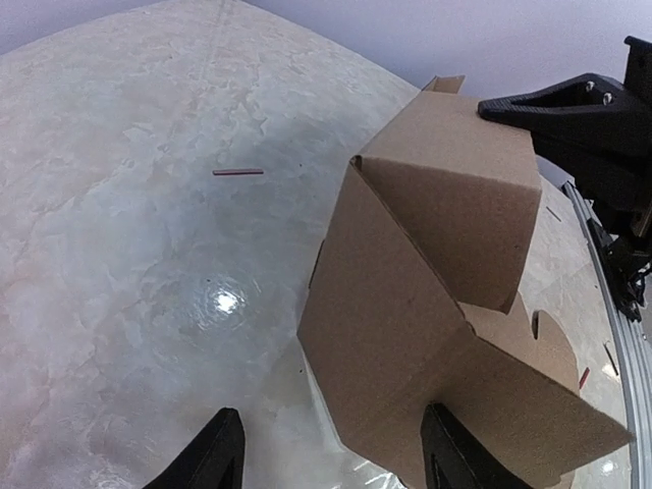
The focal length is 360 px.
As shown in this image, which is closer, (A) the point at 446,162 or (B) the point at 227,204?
(A) the point at 446,162

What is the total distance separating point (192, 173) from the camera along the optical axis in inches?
8.44

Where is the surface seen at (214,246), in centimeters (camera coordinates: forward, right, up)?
(18.9, -6.1, -0.1)

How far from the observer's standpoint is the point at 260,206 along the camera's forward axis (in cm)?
22.1

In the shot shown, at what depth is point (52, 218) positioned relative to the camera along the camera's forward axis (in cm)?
15.3

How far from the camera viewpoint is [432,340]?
8.7 cm

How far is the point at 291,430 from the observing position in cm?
14.5

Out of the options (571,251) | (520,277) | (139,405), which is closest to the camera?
(520,277)

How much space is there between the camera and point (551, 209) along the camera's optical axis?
44.9 cm

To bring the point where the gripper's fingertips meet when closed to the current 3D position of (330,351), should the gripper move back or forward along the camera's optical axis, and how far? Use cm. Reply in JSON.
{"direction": "forward", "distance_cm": 4.6}

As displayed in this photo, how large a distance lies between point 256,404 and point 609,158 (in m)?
0.188

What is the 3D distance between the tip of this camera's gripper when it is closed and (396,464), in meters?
0.051

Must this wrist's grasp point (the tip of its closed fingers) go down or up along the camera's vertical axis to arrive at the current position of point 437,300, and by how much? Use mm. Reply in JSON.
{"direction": "up", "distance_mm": 37}

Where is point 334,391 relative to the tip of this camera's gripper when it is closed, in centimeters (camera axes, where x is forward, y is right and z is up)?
(4.4, 0.2, -0.9)

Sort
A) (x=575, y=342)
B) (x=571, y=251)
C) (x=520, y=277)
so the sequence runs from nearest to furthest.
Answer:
(x=520, y=277), (x=575, y=342), (x=571, y=251)

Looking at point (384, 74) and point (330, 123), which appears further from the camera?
point (384, 74)

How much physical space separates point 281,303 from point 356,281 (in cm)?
7.5

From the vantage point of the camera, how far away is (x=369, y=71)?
46.5 centimetres

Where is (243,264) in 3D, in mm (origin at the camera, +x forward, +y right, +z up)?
(190, -45, -10)

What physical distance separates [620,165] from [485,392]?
115 mm

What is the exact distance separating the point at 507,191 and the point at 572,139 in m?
0.064

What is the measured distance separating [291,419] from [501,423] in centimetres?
9.4

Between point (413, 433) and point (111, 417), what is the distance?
116mm

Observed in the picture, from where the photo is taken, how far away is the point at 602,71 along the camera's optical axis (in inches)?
17.05

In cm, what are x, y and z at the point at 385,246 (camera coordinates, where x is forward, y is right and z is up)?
(10.3, 1.7, 0.0)

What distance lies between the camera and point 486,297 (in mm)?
110

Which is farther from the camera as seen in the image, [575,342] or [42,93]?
[575,342]
